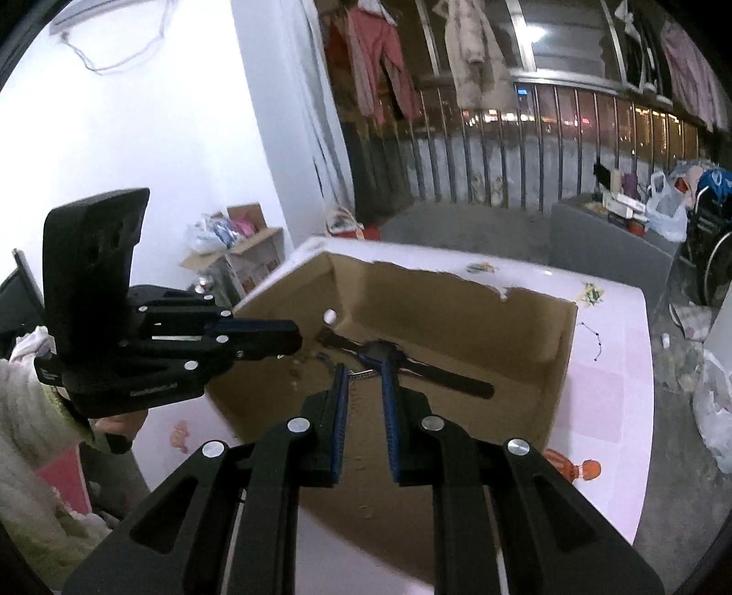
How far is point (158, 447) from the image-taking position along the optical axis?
0.27m

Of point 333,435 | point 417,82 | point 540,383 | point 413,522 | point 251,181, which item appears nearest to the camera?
point 333,435

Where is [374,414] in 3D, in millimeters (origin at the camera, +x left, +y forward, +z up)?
(-12, 276, -115)

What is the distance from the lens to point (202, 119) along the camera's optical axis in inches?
44.45

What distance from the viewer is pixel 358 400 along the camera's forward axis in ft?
0.96

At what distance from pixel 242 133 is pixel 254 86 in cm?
24.6

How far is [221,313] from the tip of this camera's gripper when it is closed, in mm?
103

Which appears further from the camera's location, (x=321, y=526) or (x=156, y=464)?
(x=156, y=464)

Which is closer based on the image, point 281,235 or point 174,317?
point 174,317

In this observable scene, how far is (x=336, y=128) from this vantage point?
1.20 metres

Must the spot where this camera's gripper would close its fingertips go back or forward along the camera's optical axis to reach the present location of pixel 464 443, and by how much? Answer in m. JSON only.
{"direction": "back", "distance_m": 0.061}

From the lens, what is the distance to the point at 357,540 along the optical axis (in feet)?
0.56

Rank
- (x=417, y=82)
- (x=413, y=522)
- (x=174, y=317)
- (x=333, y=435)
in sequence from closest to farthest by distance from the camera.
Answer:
(x=333, y=435)
(x=174, y=317)
(x=413, y=522)
(x=417, y=82)

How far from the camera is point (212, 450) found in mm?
64

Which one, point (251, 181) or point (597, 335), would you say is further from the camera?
point (251, 181)

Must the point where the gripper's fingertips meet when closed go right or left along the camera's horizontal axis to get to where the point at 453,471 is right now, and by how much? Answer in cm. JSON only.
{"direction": "right", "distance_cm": 2.1}

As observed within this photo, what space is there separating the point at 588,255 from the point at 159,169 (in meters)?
2.05

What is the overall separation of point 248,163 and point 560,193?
205.1 cm

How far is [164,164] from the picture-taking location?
3.667ft

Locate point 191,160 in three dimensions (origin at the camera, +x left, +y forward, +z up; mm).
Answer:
(977, 1239, 814)

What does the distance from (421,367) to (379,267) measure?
0.12 meters

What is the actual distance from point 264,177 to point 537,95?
186.3 cm

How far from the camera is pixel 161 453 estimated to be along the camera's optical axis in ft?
0.86

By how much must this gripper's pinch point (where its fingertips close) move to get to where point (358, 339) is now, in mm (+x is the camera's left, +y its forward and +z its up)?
(6, 240, -11)

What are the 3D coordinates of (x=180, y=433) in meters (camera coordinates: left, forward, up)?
(0.243, 0.289, -0.174)

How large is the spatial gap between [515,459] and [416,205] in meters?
2.40

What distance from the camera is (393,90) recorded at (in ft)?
5.10
